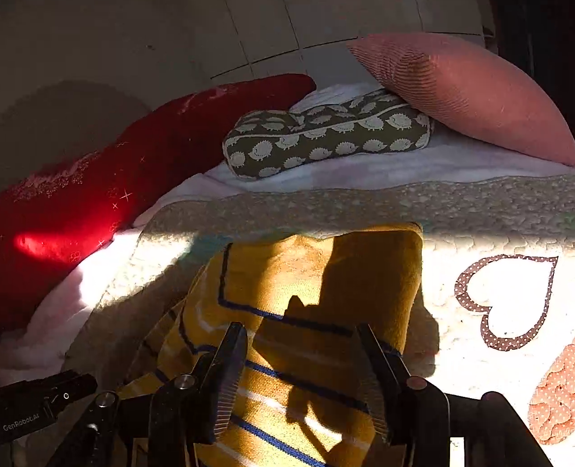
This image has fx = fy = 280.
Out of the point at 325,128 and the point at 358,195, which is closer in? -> The point at 358,195
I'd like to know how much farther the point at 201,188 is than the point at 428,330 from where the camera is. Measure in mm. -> 340 millimetres
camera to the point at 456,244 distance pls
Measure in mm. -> 257 millimetres
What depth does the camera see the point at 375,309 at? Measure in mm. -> 174 millimetres
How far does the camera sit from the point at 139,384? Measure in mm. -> 172 millimetres
